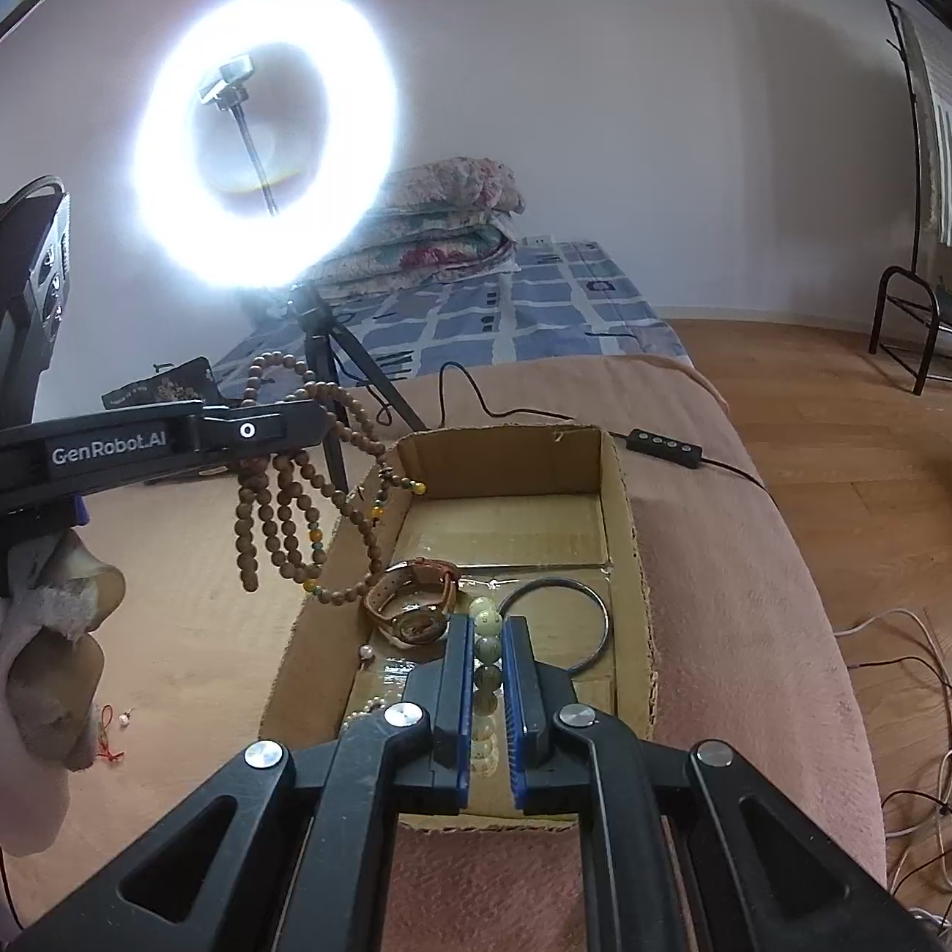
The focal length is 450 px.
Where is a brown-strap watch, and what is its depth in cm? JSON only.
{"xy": [416, 626], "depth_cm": 26.2}
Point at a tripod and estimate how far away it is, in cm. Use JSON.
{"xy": [318, 355], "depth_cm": 36.5}
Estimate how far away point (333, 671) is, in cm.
24.0
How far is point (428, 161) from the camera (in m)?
1.163
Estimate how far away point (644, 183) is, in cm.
115.3
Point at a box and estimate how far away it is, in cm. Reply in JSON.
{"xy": [518, 504], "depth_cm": 35.1}
